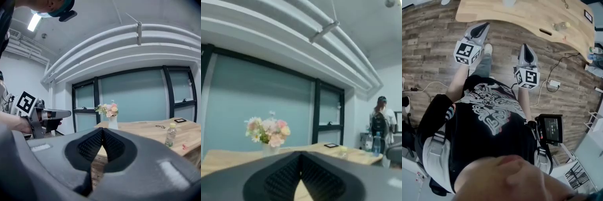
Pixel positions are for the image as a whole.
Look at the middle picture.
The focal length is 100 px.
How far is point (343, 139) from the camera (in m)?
2.16
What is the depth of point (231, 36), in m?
0.78
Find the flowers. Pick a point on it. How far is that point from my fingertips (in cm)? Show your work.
Where the fingertips would meet: at (305, 149), depth ≈ 11.0 cm
Flowers: at (267, 129), depth ≈ 36.0 cm
Forward = object depth − fingertip depth = 36.0 − 11.0 = 25.0 cm
Right of the fingertips ≈ -12.5 cm
Down from the fingertips ≈ 4.5 cm
Straight-line distance = √(forward² + right² + down²) = √(25.0² + (-12.5)² + 4.5²) = 28.3 cm
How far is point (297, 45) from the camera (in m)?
1.24
